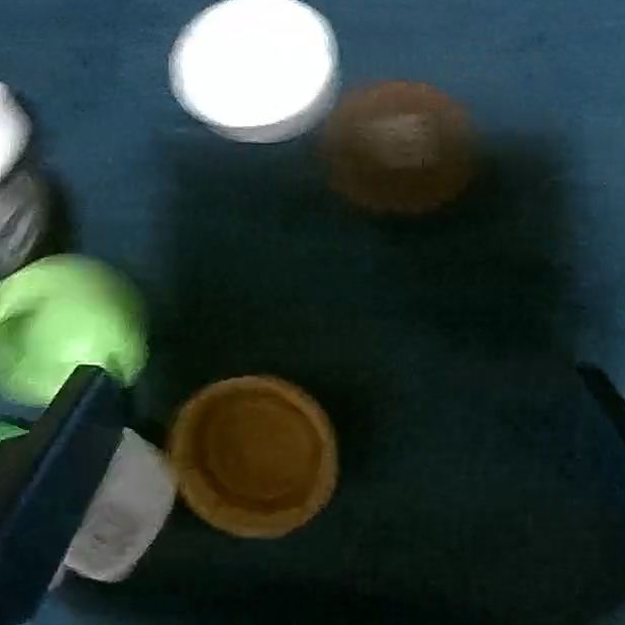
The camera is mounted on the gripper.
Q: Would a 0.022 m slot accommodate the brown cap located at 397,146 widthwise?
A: no
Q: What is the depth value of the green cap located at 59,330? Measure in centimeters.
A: ~12.3 cm
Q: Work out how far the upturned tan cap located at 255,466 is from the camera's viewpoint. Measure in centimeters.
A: ~12.4 cm
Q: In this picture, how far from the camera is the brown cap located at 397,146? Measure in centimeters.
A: ~13.1 cm
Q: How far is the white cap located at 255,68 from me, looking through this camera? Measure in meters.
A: ~0.132 m
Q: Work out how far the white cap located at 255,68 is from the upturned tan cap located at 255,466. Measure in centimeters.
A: ~8.6 cm
